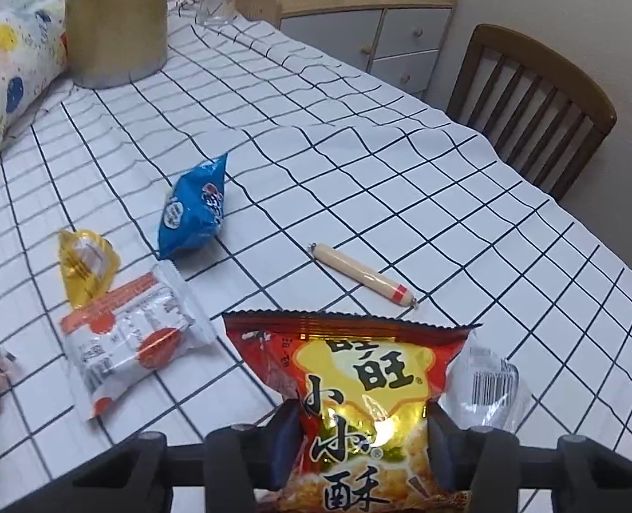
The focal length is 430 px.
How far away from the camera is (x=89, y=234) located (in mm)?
266

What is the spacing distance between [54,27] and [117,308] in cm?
44.7

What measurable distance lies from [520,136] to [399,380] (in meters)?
1.079

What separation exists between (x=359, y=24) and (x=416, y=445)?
0.898 metres

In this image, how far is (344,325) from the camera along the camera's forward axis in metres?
0.146

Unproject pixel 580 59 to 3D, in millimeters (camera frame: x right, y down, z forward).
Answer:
(625, -516, 824)

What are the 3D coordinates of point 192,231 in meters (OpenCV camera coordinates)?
(-0.083, -0.018, 0.277)

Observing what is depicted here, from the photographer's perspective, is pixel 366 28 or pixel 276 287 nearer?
pixel 276 287

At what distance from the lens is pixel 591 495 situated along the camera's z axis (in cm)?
5.3

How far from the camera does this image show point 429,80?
116.2cm

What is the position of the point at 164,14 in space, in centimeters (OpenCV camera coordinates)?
(-21.0, -32.8, 48.1)

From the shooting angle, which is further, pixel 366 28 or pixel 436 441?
pixel 366 28

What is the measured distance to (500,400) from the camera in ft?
0.756

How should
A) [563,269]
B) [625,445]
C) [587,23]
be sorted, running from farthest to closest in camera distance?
[587,23]
[563,269]
[625,445]

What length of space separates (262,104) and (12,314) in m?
0.346

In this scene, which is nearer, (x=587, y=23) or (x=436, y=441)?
(x=436, y=441)

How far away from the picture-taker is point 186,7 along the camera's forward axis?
2.086 feet

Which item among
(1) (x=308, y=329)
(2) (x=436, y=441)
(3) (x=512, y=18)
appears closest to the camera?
(2) (x=436, y=441)

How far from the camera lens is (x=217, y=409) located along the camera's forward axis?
0.241 m

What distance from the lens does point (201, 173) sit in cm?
30.3

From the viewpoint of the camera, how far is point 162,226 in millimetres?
290

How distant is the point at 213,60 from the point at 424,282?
1.459 ft

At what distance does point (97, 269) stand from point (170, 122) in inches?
8.88
